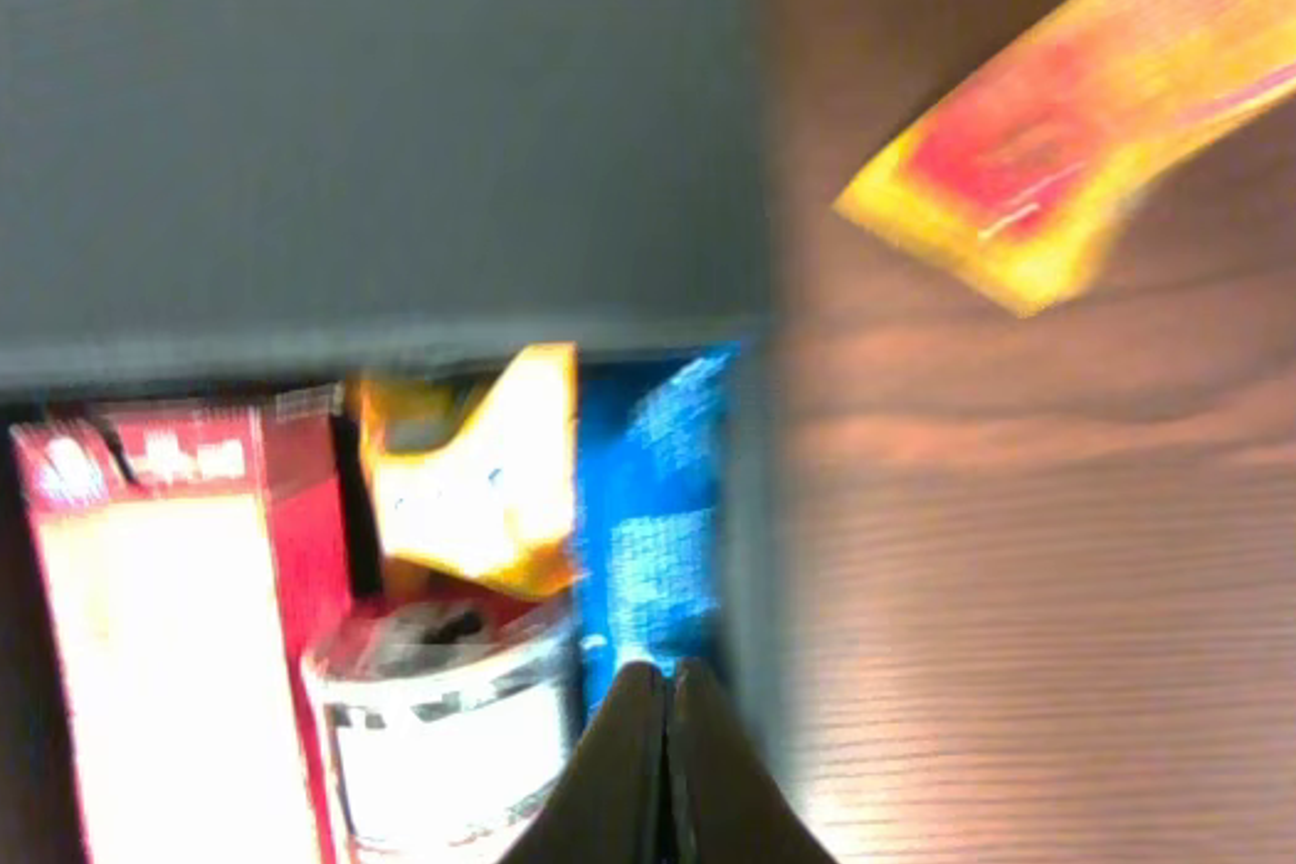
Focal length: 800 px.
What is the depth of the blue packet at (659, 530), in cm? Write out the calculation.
True size ≈ 3.7 cm
Opposite edges: (575, 525), (718, 535)
Size in the image = √((718 - 575)² + (535 - 525)²) = 143 px
Depth = focal length · true size / size in the image = 800 · 3.7 / 143 = 20.7 cm
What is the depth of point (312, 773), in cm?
20.7
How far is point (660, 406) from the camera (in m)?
0.20
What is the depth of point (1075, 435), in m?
0.24
